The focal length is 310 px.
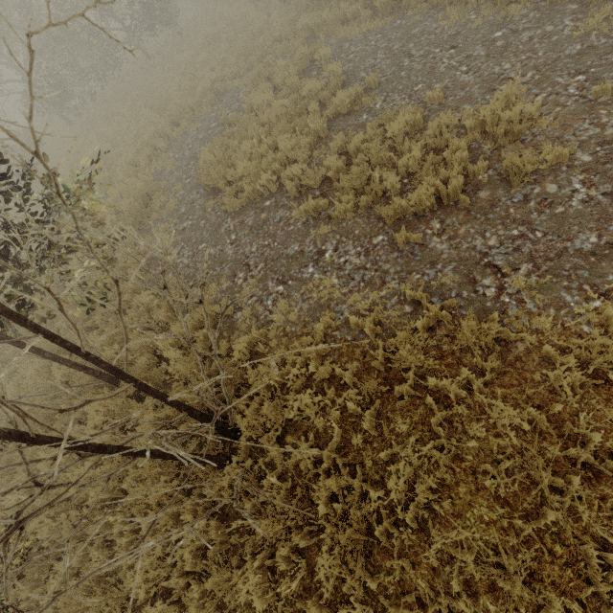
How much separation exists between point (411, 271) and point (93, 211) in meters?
7.30

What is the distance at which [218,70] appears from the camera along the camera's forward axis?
14719 mm

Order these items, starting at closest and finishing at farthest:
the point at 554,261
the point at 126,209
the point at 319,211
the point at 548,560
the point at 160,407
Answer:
1. the point at 548,560
2. the point at 554,261
3. the point at 160,407
4. the point at 319,211
5. the point at 126,209

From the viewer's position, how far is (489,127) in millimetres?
5871

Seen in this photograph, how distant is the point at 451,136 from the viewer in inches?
248

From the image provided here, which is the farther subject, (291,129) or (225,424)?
(291,129)

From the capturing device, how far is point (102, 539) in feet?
16.5

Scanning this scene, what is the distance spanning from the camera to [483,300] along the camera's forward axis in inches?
181

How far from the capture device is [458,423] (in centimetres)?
384

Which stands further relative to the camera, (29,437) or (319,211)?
(319,211)

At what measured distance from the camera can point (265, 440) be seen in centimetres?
474

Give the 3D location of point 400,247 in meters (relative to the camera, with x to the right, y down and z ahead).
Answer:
(1.75, -1.09, 5.69)

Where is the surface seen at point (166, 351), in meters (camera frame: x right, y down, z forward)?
(-3.02, 0.96, 6.60)

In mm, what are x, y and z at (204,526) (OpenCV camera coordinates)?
(-1396, 3009, 4195)

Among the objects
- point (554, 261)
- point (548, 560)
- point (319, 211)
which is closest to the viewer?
point (548, 560)

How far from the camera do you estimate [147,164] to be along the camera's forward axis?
13.1 m

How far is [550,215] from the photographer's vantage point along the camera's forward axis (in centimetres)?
480

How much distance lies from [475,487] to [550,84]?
24.9ft

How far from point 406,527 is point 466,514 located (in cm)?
70

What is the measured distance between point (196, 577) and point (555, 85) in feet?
34.6

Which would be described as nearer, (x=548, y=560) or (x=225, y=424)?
(x=548, y=560)

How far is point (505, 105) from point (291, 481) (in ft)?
26.2

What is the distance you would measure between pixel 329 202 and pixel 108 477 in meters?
6.36
